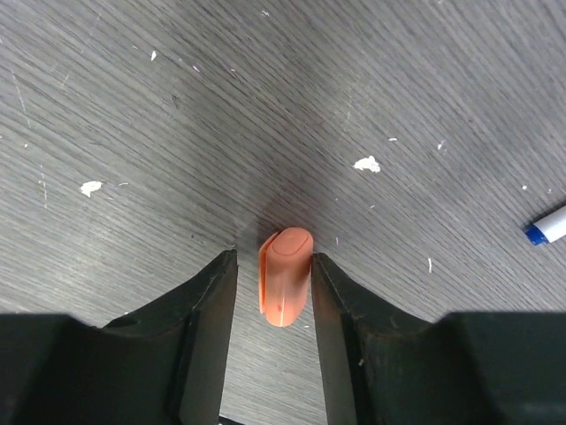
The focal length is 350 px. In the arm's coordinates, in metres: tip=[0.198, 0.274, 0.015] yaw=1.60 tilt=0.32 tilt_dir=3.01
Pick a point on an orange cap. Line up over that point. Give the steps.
Orange cap: at (286, 254)
Spot straight below the gripper: (273, 258)
Gap right in the image ≈ 0.004 m
Gap up in the image ≈ 0.011 m
Image right, in the arm's axes = (cos(yaw), sin(yaw)) = (cos(1.60), sin(1.60)) = (-0.029, 1.000)
Image up, in the arm's axes = (-sin(yaw), cos(yaw)) = (-1.000, -0.029)
Move = gap right × image right + gap up × image up = 0.004 × (-0.029, 1.000) + 0.011 × (-1.000, -0.029) = (-0.011, 0.004) m
Target = tip + move = (0.198, 0.274) + (-0.011, 0.004) = (0.187, 0.278) m
Distance to move = √((-0.011)² + 0.004²) = 0.012 m
Already lined up (within 0.02 m)? 0.012 < 0.02, so yes
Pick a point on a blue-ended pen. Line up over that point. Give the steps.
Blue-ended pen: at (549, 229)
Spot straight below the gripper: (273, 258)
Gap right in the image ≈ 0.116 m
Gap up in the image ≈ 0.012 m
Image right, in the arm's axes = (cos(yaw), sin(yaw)) = (cos(1.60), sin(1.60)) = (-0.029, 1.000)
Image up, in the arm's axes = (-sin(yaw), cos(yaw)) = (-1.000, -0.029)
Move = gap right × image right + gap up × image up = 0.116 × (-0.029, 1.000) + 0.012 × (-1.000, -0.029) = (-0.015, 0.116) m
Target = tip + move = (0.198, 0.274) + (-0.015, 0.116) = (0.183, 0.390) m
Distance to move = √((-0.015)² + 0.116²) = 0.117 m
Already lined up (within 0.02 m)? 0.117 ≥ 0.02, so no
